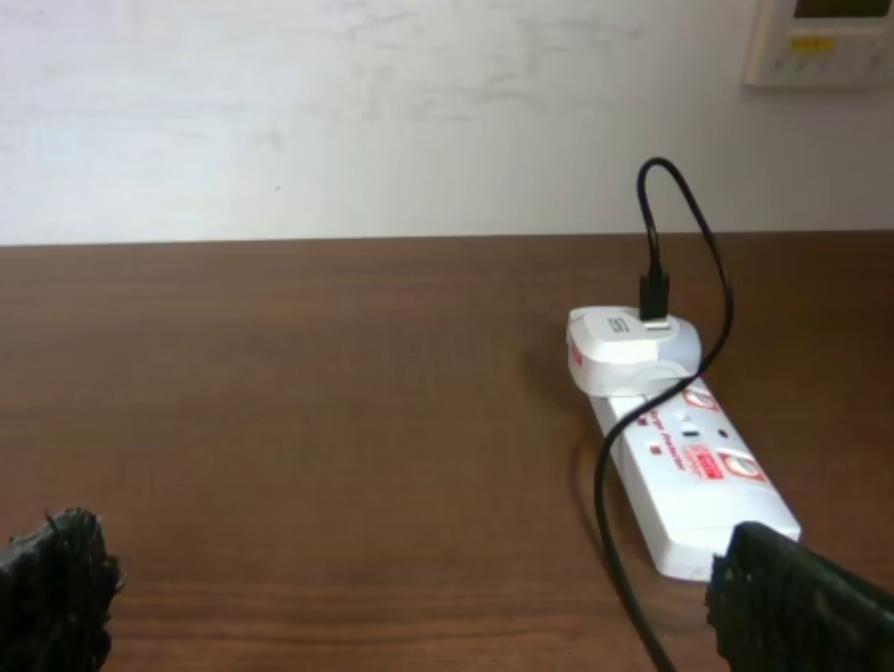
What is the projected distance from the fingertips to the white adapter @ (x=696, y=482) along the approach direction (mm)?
Approx. 172 mm
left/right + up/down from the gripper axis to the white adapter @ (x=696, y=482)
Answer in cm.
Right 13.0 cm, then down 12.8 cm
